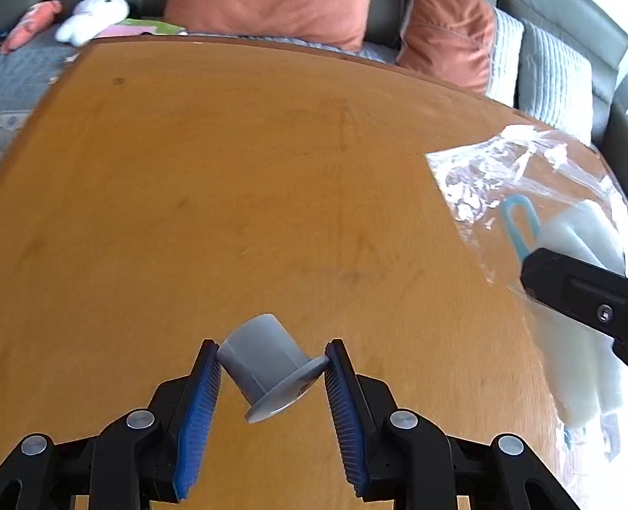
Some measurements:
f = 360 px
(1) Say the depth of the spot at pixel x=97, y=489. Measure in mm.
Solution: 46mm
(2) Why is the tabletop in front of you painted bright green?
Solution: It isn't green; it's brown.
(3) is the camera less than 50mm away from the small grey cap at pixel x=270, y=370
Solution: no
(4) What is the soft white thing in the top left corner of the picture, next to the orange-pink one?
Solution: It looks like a stuffed toy.
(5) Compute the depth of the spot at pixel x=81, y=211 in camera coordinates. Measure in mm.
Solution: 197mm
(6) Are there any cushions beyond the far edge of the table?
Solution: Yes, there are.
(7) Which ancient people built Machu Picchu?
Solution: The Inca.
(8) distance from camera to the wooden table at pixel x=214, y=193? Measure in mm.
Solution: 228mm
